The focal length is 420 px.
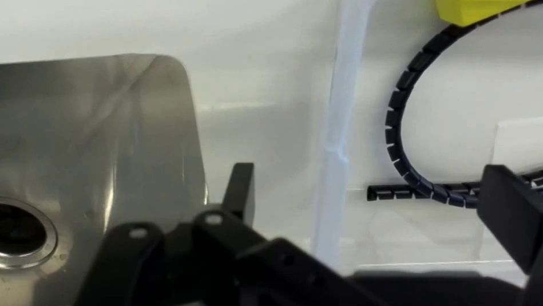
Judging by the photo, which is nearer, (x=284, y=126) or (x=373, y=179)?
(x=284, y=126)

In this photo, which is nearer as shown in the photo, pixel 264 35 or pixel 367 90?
pixel 264 35

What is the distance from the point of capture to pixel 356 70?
25.8 centimetres

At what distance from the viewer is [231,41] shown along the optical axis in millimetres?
243

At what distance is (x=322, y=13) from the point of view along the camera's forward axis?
23.7cm

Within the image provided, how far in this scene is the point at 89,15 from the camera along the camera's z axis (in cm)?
23.0

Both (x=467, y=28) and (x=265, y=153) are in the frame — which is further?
(x=265, y=153)

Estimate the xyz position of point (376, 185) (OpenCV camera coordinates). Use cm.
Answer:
(7.7, 2.4, 30.8)

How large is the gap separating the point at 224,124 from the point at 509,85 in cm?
18.7

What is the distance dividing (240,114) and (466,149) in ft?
0.531

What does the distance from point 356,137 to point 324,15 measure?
0.287 ft

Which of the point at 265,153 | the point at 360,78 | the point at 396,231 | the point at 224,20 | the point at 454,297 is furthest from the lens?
the point at 396,231

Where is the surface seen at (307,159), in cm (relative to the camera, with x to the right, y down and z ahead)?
(2.5, 0.5, 29.3)

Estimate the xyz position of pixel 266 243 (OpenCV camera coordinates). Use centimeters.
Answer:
(-0.1, 2.1, 9.9)

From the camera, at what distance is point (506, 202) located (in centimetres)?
13.8

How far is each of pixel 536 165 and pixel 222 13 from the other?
0.248 metres

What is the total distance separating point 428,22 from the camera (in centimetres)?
24.3

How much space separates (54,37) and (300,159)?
167mm

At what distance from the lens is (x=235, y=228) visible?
4.42 inches

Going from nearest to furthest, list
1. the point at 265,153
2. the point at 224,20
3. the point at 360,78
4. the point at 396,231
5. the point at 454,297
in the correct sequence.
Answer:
the point at 454,297 < the point at 224,20 < the point at 360,78 < the point at 265,153 < the point at 396,231

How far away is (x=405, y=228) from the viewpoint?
13.18 inches

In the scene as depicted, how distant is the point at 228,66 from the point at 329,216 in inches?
5.59

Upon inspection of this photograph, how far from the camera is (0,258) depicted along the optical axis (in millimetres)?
511
